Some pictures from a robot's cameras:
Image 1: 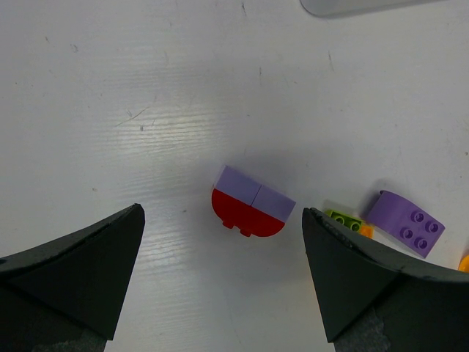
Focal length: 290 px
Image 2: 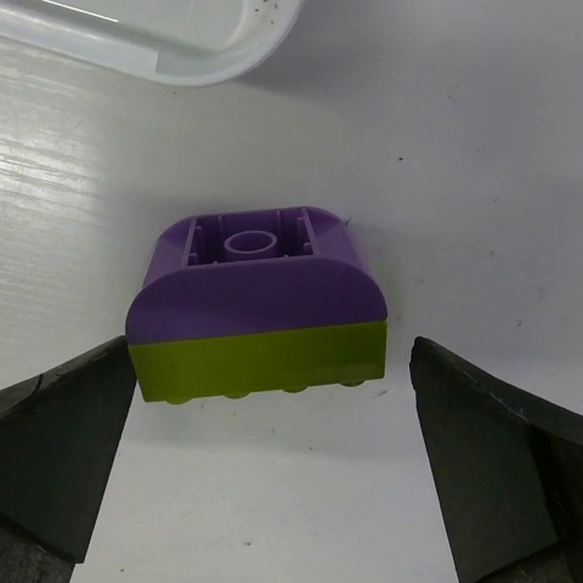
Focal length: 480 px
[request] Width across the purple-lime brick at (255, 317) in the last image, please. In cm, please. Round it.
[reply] 6
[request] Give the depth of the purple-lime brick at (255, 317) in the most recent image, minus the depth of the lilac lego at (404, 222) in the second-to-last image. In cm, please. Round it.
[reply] -12
